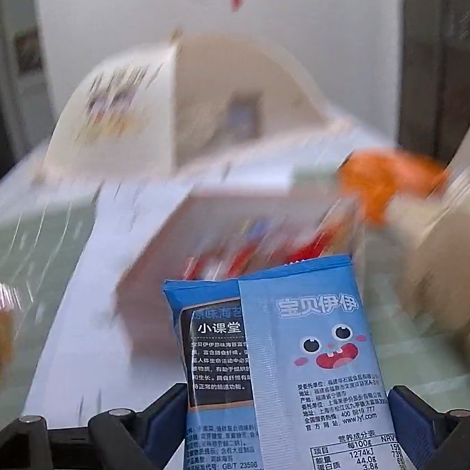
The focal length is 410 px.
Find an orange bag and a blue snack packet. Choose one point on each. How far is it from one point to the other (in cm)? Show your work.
Orange bag: at (373, 175), depth ≈ 49.9 cm
Blue snack packet: at (288, 422), depth ≈ 11.9 cm
Offset across the image ≈ 21.8 cm
Depth offset = 49.9 − 11.9 = 38.0 cm
Total distance = √(offset across the image² + depth offset²) = √(21.8² + 38.0²) = 43.8 cm
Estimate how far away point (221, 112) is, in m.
0.788
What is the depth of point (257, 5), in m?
1.622
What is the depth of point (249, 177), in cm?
61.7
